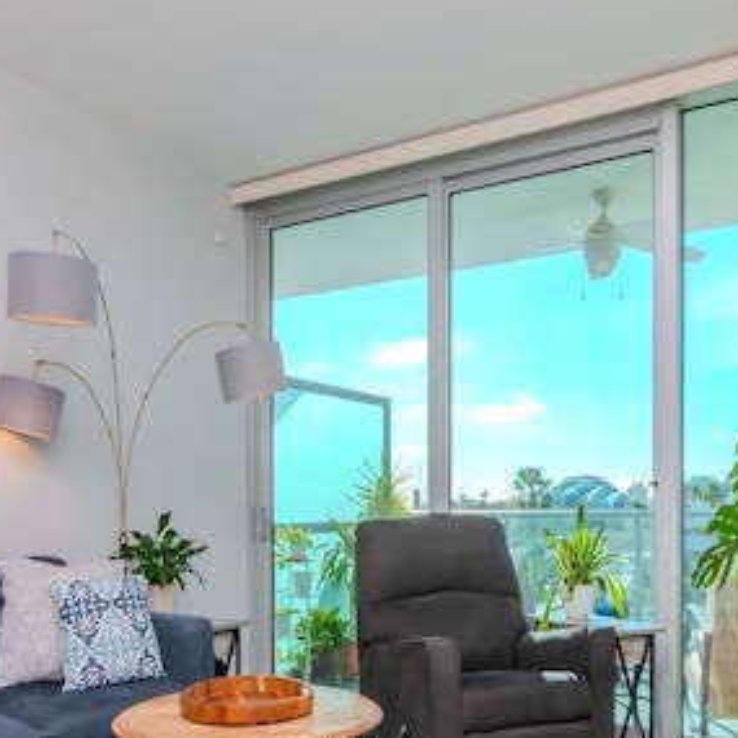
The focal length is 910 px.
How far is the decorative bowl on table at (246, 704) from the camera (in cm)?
219.9
